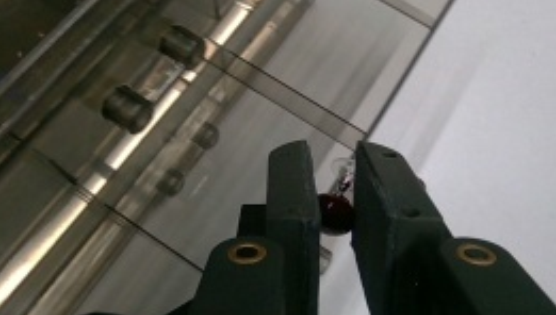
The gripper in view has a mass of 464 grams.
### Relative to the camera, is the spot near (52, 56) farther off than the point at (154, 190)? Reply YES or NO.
NO

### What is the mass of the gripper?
The gripper has a mass of 464 grams.

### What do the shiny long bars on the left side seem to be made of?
Shiny metal

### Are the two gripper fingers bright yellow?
No, the gripper fingers are very dark, close to black.

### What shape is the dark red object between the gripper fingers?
Round, like a ball

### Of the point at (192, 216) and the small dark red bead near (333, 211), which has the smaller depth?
the small dark red bead near (333, 211)

